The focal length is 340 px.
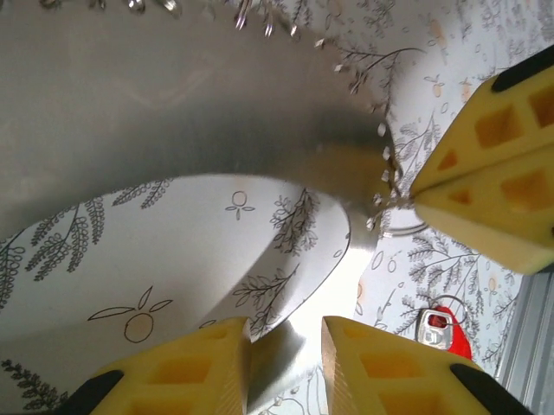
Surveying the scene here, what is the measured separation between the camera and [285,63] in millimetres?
140

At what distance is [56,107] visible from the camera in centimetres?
9.1

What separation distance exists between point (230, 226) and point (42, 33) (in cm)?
7.7

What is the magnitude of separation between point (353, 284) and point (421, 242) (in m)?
0.059

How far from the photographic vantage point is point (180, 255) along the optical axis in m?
0.107

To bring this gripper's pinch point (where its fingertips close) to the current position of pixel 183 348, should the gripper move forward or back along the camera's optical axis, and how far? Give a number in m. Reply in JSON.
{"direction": "back", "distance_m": 0.021}

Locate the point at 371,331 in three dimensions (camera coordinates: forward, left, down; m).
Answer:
(0.079, -0.021, 0.029)

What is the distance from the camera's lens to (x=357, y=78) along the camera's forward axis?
166mm

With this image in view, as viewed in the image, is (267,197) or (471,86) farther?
(471,86)

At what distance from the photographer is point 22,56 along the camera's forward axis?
0.289ft

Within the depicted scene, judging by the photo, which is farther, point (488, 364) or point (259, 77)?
point (488, 364)

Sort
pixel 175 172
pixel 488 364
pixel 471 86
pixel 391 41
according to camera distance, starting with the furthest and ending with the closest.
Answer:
pixel 471 86
pixel 488 364
pixel 391 41
pixel 175 172

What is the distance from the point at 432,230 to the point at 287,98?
0.115 meters

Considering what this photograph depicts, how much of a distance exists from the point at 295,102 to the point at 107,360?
0.113 metres

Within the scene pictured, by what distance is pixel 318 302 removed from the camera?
13.9 cm

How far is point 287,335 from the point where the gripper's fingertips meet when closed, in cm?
3.7

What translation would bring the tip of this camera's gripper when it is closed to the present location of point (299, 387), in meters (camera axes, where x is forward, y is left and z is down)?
(0.035, -0.006, 0.035)

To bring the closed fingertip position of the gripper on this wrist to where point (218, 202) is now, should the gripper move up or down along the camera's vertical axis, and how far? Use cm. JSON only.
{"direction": "up", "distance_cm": 3.6}

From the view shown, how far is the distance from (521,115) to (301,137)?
77 millimetres

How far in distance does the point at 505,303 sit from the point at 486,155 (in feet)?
0.656

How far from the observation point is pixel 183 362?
72 mm

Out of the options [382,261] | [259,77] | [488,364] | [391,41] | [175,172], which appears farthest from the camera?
[488,364]

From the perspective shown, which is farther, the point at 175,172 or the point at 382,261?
the point at 382,261

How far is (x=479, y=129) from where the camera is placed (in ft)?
0.310

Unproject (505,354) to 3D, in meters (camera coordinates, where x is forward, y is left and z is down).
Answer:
(0.232, -0.156, 0.102)

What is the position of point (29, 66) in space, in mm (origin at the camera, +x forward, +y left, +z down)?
(89, 66, -38)

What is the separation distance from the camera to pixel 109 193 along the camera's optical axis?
0.097m
